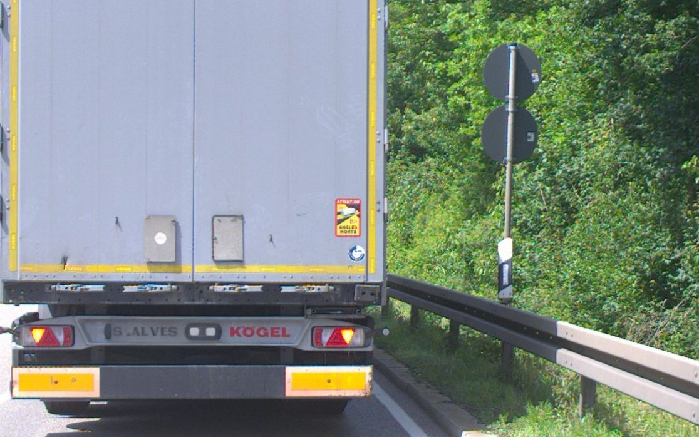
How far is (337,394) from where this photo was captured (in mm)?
14104

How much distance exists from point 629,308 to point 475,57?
16819 mm

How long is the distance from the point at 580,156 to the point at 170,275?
1579 cm

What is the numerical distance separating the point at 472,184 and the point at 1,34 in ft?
118

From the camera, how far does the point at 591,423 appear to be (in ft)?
47.8

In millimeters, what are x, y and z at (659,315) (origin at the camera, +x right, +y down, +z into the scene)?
(3214, 998, 22363)

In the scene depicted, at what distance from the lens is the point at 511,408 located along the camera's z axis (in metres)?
16.2

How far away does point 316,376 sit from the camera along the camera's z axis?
1415 centimetres

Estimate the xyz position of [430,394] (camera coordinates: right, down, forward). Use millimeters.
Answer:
(686, 1477, 18180)

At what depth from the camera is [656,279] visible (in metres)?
23.0

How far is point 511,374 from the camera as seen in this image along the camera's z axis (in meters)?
18.6

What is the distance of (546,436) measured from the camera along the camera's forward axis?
44.9ft

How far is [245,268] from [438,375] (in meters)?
6.02

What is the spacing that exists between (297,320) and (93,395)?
7.96ft

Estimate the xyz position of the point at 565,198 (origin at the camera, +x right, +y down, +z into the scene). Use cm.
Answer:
(292, -27, 2914)

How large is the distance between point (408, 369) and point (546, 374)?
2.76 meters

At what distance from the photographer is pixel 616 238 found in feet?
87.1

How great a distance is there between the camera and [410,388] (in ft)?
63.8
